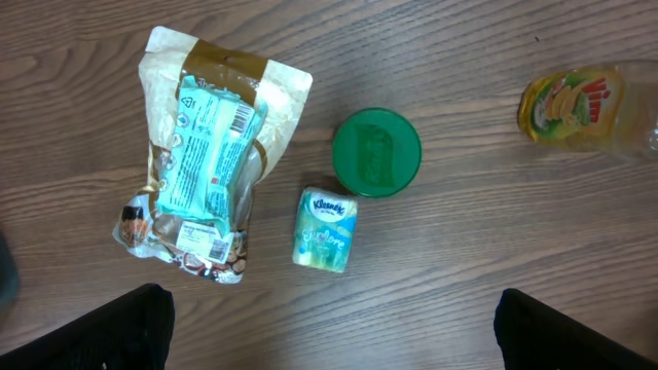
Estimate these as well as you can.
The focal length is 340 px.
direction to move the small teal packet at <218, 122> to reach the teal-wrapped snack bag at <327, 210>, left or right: right
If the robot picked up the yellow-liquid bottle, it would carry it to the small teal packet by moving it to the left in the frame.
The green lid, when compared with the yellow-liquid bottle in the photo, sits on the left.
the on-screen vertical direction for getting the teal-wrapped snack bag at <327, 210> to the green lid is up
